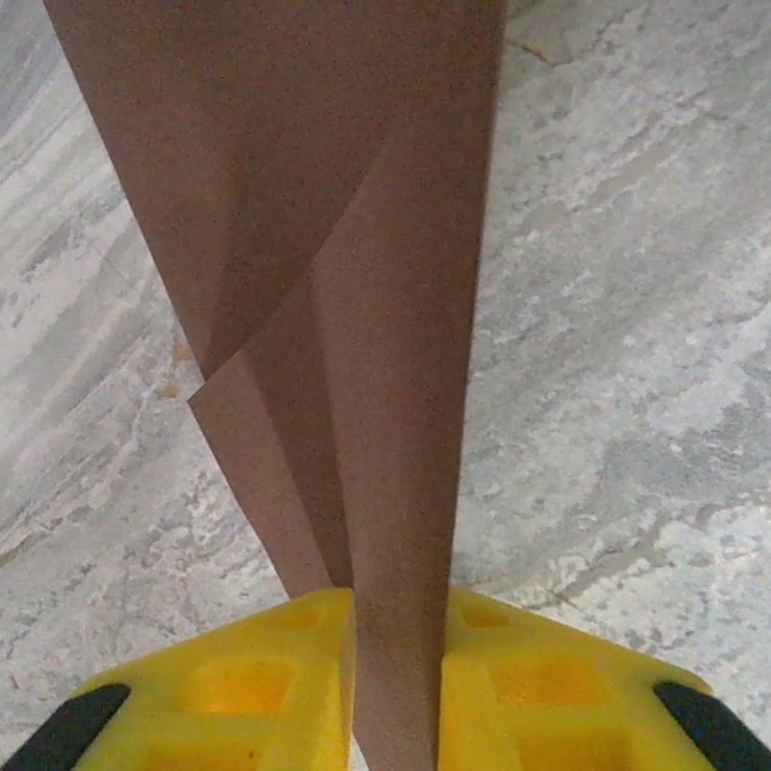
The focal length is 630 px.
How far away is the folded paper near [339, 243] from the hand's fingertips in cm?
5.9
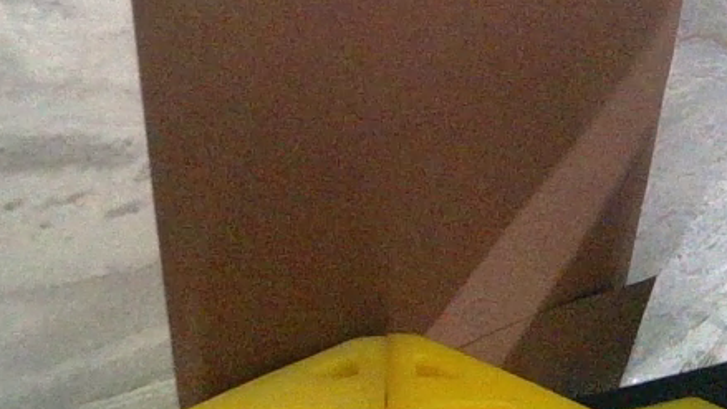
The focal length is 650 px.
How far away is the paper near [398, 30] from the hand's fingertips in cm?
4.9
